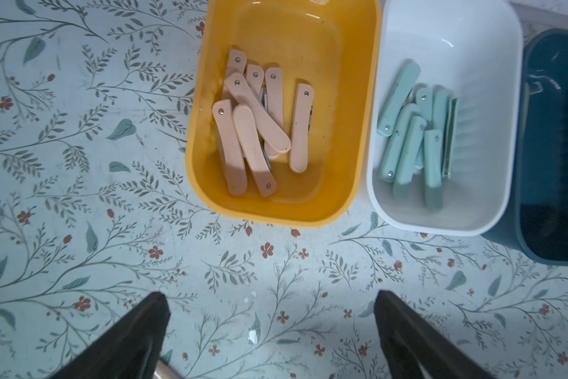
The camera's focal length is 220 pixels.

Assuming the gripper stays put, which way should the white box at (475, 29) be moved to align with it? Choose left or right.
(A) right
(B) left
(B) left
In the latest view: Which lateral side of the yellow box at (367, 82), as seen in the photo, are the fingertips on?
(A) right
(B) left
(B) left
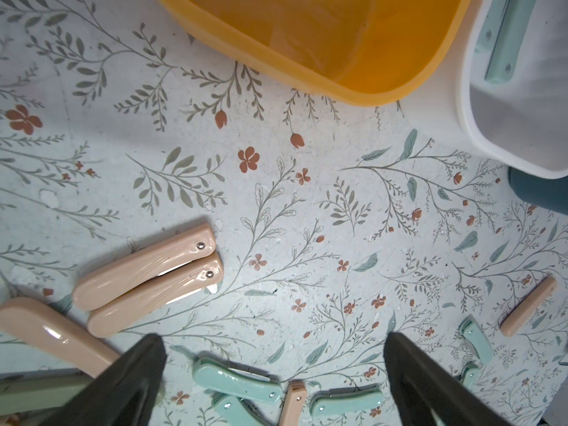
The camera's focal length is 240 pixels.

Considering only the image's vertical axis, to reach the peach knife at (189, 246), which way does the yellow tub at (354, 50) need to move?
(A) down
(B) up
(A) down
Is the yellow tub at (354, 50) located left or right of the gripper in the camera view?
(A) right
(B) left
(A) right
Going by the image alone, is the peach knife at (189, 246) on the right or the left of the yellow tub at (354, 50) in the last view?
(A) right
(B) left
(B) left
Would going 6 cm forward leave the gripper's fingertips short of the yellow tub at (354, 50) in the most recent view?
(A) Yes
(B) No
(A) Yes
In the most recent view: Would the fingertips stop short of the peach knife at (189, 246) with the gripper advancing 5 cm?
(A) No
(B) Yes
(B) Yes
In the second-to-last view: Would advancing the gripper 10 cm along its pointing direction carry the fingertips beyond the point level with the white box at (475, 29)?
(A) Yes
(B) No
(B) No
